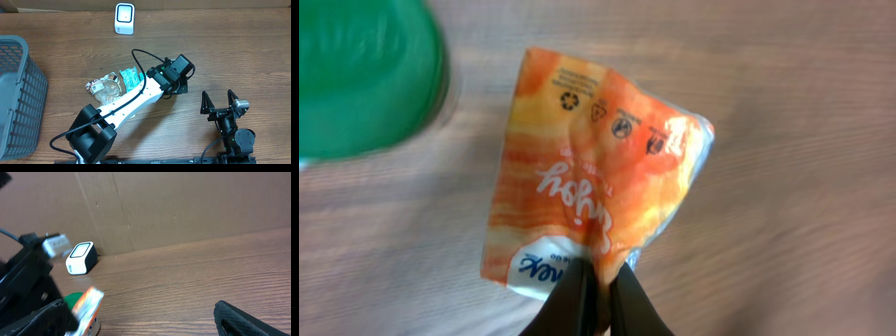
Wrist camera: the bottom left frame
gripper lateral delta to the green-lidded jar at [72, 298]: Left: 15 centimeters
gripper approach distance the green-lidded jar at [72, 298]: 16 centimeters
